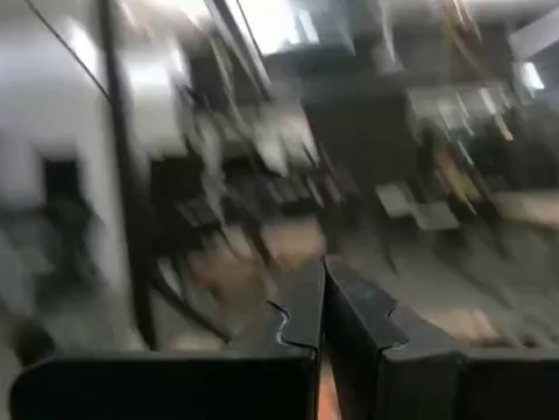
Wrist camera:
1. What's the range from the camera to point (x=220, y=30)?
a: 3237 cm
b: 1508 cm
c: 327 cm
d: 702 cm
c
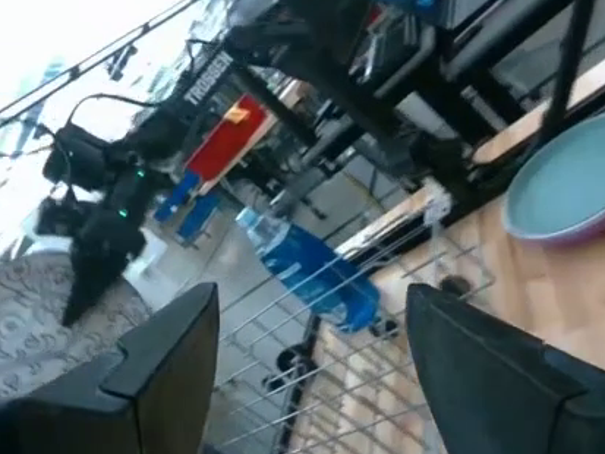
2. What's the range from the camera to point (x=425, y=110)?
a: 25 cm
b: 54 cm
c: 115 cm
d: 12 cm
c
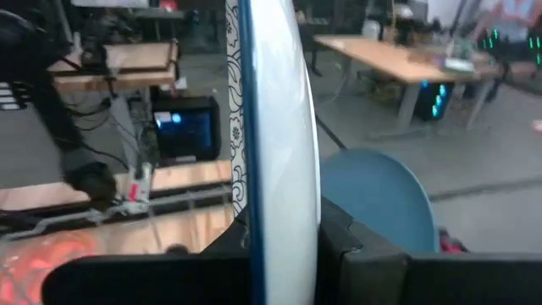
3. What's the range from the camera to point (x=436, y=291)?
a: 4 cm
b: 2 cm
a
